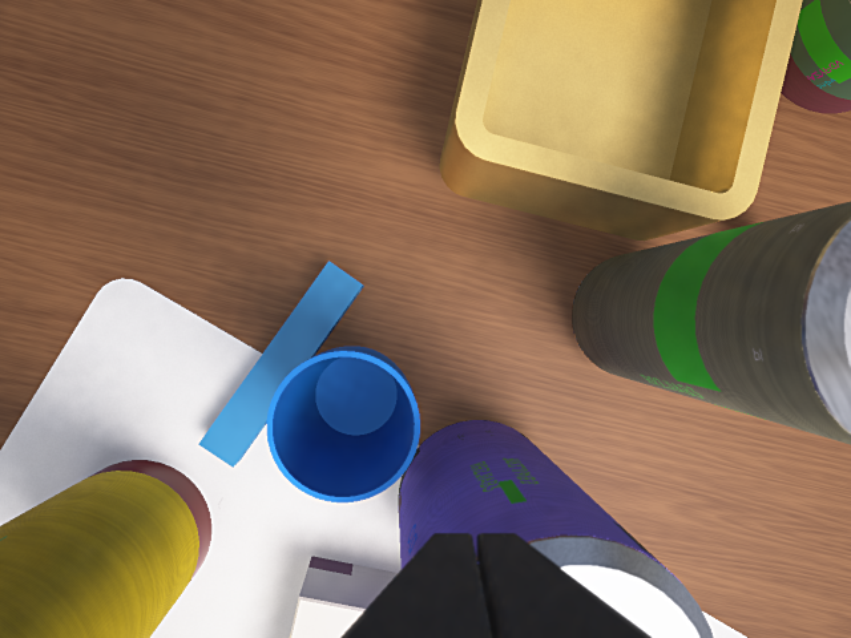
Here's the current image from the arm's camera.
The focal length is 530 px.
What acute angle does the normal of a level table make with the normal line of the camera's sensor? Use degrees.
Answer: Around 4°
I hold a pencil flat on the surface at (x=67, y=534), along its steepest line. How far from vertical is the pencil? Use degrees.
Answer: Around 0°
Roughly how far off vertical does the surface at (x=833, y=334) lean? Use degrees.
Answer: Around 45°
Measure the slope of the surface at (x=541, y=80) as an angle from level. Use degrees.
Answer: Around 0°
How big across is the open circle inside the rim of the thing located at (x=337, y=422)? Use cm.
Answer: Around 4.2 centimetres
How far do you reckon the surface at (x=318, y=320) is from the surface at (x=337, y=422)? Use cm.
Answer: Around 4.2 centimetres
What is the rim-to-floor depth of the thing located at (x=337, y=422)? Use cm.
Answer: Around 5.9 centimetres
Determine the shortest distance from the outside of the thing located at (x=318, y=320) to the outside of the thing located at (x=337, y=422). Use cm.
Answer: Around 0.4 centimetres
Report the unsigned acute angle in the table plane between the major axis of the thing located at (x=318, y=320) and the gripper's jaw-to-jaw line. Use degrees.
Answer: Around 55°
